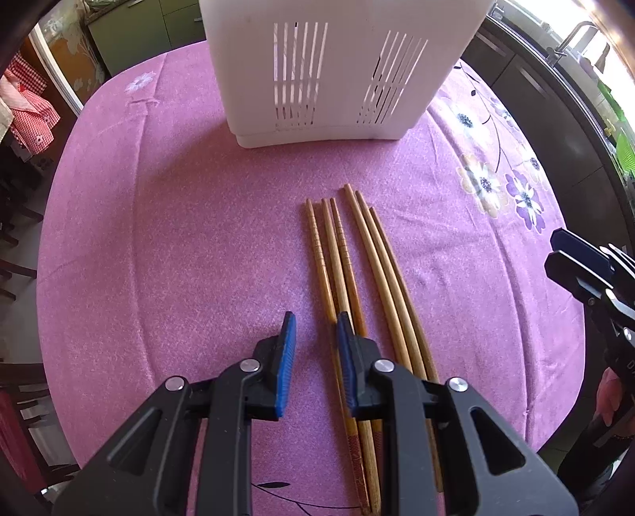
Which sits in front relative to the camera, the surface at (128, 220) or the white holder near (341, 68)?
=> The white holder near (341, 68).
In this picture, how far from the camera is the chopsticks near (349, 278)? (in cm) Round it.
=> 14 centimeters.
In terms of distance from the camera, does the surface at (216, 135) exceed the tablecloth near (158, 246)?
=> Yes.
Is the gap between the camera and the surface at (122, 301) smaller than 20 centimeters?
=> Yes.
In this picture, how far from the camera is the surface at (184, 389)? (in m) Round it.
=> 0.06 meters.
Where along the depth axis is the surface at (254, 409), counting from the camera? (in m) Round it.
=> 0.06 meters.
